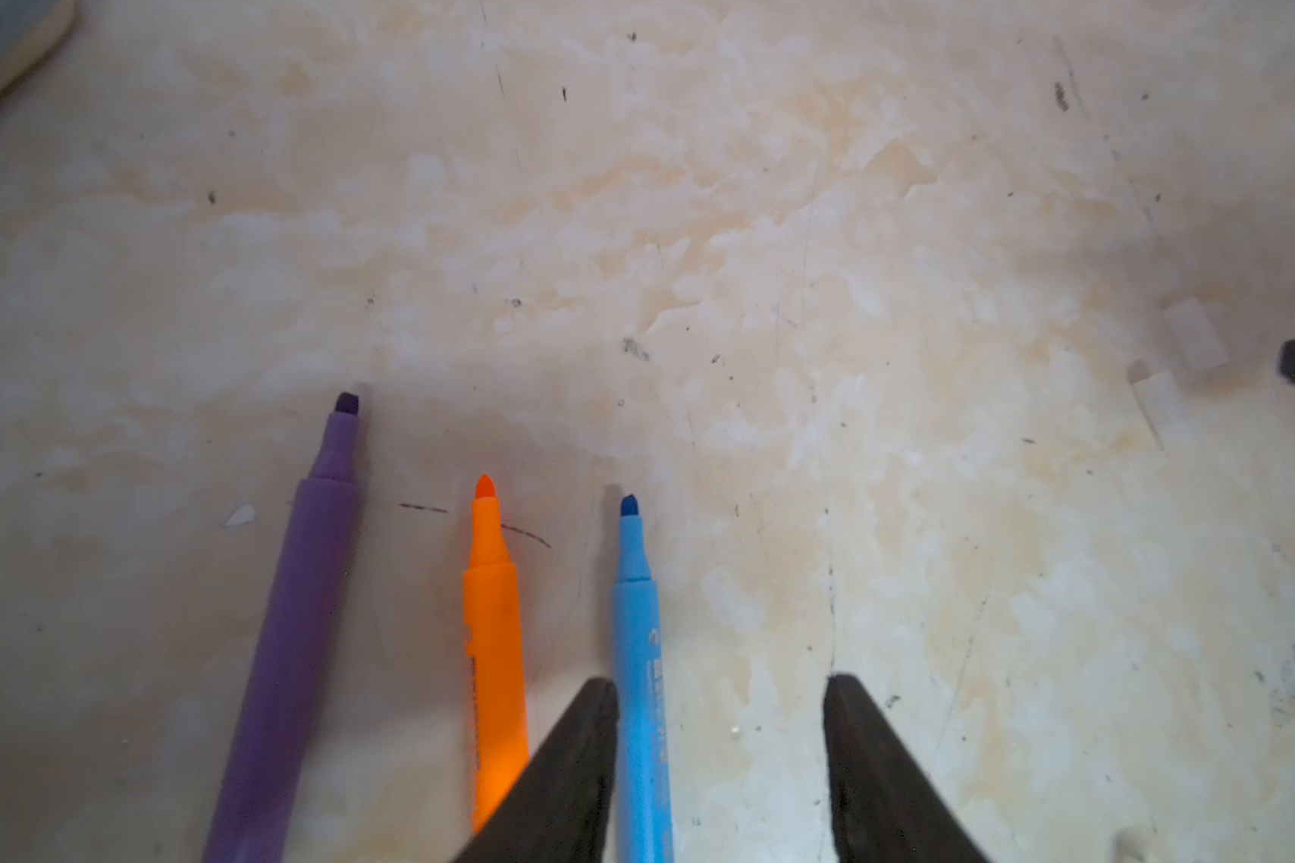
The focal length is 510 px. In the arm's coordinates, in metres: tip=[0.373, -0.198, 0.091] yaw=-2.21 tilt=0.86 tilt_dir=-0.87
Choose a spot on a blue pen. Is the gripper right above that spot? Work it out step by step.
Blue pen: at (646, 830)
Going straight down, the gripper lands at: (660, 674)
Error right in the picture ≈ -0.003 m
Error up in the picture ≈ -0.037 m
Picture right, in the arm's axes = (cos(yaw), sin(yaw)) = (cos(-2.21), sin(-2.21)) = (-0.597, -0.803)
Picture up, in the arm's axes = (-sin(yaw), cos(yaw)) = (0.803, -0.597)
Move = error right * picture right + error up * picture up = -0.003 * (-0.597, -0.803) + (-0.037) * (0.803, -0.597) = (-0.028, 0.024) m
New position = tip + move = (0.373, -0.198) + (-0.028, 0.024) = (0.345, -0.174) m
Length of the move = sqrt((-0.028)^2 + 0.024^2) = 0.037 m
Lined up (within 0.02 m)? 0.037 >= 0.02, so no
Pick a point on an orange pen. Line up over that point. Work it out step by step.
Orange pen: at (490, 581)
Going straight down, the gripper lands at: (660, 674)
Error right in the picture ≈ -0.051 m
Error up in the picture ≈ 0.024 m
Picture right, in the arm's axes = (cos(yaw), sin(yaw)) = (cos(-2.21), sin(-2.21)) = (-0.597, -0.803)
Picture up, in the arm's axes = (-sin(yaw), cos(yaw)) = (0.803, -0.597)
Move = error right * picture right + error up * picture up = -0.051 * (-0.597, -0.803) + 0.024 * (0.803, -0.597) = (0.050, 0.027) m
New position = tip + move = (0.373, -0.198) + (0.050, 0.027) = (0.423, -0.171) m
Length of the move = sqrt(0.050^2 + 0.027^2) = 0.057 m
Lined up before the move (within 0.02 m)? 0.057 >= 0.02, so no
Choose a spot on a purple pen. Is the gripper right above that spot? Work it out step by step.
Purple pen: at (287, 673)
Going straight down, the gripper lands at: (660, 674)
Error right in the picture ≈ -0.096 m
Error up in the picture ≈ 0.002 m
Picture right, in the arm's axes = (cos(yaw), sin(yaw)) = (cos(-2.21), sin(-2.21)) = (-0.597, -0.803)
Picture up, in the arm's axes = (-sin(yaw), cos(yaw)) = (0.803, -0.597)
Move = error right * picture right + error up * picture up = -0.096 * (-0.597, -0.803) + 0.002 * (0.803, -0.597) = (0.059, 0.076) m
New position = tip + move = (0.373, -0.198) + (0.059, 0.076) = (0.432, -0.122) m
Length of the move = sqrt(0.059^2 + 0.076^2) = 0.096 m
Lined up (within 0.02 m)? 0.096 >= 0.02, so no
